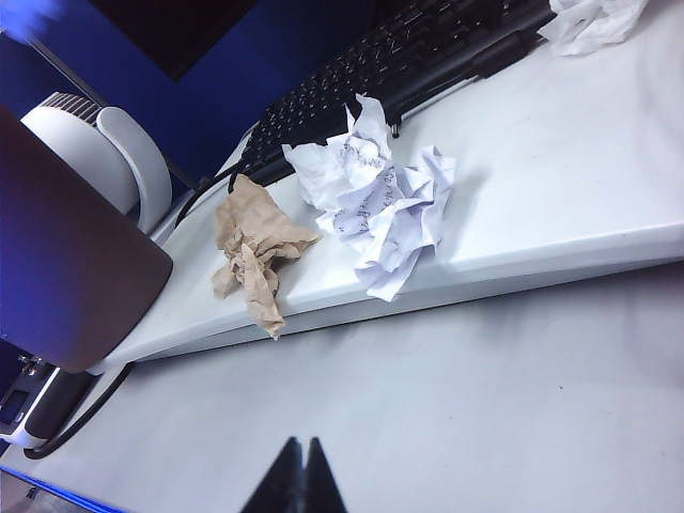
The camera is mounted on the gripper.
How far forward is the black keyboard at 438,43, measured from the fingertips along where the gripper points? In centimeters, please. Answer in JSON.
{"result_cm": 36.4}

Checking alignment with the black keyboard at 438,43: does the arm go left or right? Answer in JSON.
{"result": "right"}

